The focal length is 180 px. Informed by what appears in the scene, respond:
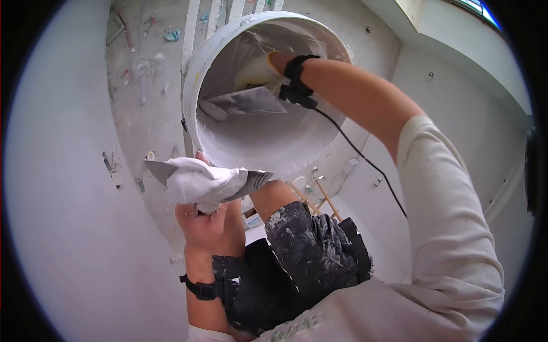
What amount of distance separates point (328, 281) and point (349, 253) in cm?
6.3

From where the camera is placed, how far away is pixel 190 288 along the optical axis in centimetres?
23.9

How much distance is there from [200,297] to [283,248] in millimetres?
180

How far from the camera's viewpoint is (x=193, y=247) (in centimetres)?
24.7

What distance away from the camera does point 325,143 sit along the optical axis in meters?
0.36

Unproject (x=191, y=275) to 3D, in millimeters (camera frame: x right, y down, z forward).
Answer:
(-142, 183, 246)

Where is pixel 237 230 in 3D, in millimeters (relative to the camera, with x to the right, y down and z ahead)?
(-104, 176, 503)

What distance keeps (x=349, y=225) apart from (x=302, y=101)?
24.1cm

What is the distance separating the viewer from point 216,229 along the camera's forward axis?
0.24m

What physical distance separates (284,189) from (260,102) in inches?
7.44

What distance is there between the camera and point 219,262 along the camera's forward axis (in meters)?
0.37

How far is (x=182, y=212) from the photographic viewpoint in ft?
0.70

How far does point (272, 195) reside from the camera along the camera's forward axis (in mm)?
371

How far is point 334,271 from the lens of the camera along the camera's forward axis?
249mm

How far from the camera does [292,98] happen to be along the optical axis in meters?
0.30

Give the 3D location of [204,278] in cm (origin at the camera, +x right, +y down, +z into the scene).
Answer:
(-11.5, 18.3, 24.4)
